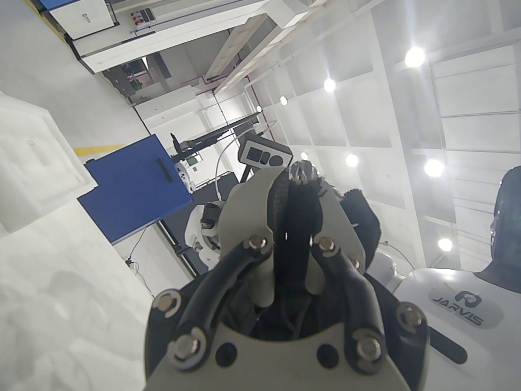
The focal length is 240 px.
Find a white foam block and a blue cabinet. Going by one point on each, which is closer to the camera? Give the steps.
White foam block: pixel (21, 159), depth ≈ 33.6 cm
Blue cabinet: pixel (129, 189), depth ≈ 120.2 cm
Depths: 33.6 < 120.2
Closer: white foam block
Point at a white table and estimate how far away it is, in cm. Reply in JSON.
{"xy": [49, 318], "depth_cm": 27.3}
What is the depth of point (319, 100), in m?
5.092
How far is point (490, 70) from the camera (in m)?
2.481
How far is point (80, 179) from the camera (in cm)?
50.7
